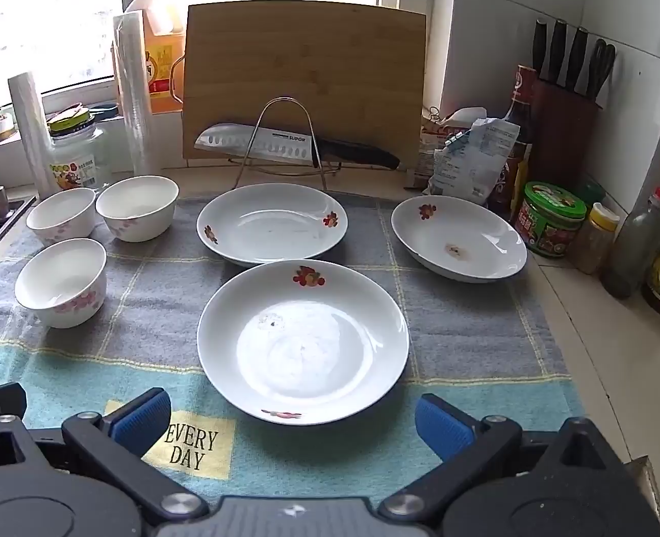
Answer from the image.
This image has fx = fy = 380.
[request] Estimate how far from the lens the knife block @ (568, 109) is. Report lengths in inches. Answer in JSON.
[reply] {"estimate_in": 18.7}
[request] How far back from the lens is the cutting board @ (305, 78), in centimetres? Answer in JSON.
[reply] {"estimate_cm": 50.3}
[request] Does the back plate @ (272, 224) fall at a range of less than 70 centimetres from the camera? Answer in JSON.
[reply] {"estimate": true}
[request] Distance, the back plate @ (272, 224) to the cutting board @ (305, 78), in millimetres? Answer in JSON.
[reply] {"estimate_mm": 223}
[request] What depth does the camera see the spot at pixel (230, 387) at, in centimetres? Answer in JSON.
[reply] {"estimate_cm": 27.9}
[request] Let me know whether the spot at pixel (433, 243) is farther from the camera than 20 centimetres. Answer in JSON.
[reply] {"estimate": true}
